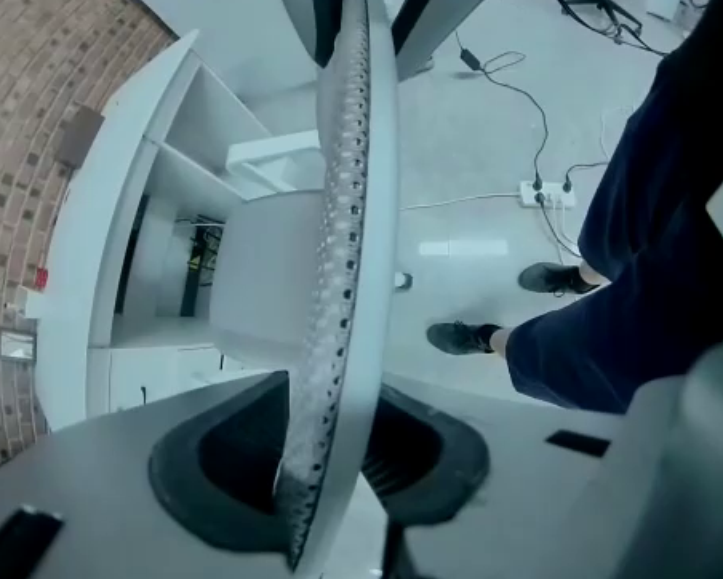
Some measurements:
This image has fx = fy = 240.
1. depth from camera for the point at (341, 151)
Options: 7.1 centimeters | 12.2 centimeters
7.1 centimeters
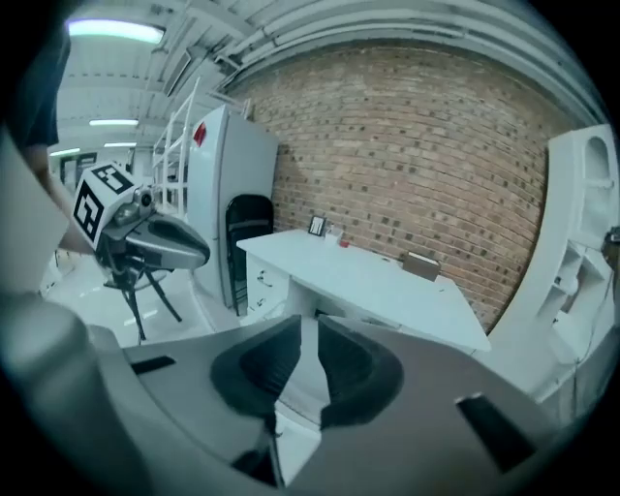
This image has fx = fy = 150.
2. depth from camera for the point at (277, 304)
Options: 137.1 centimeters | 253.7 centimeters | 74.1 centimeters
74.1 centimeters
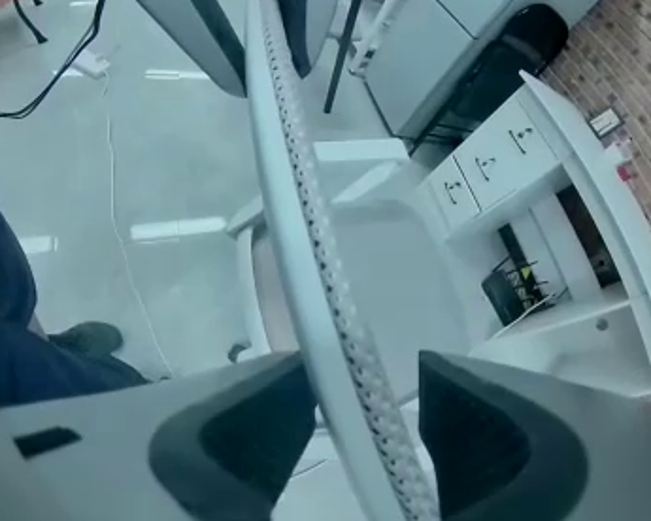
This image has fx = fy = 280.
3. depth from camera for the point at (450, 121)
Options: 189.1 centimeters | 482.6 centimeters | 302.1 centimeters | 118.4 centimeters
118.4 centimeters
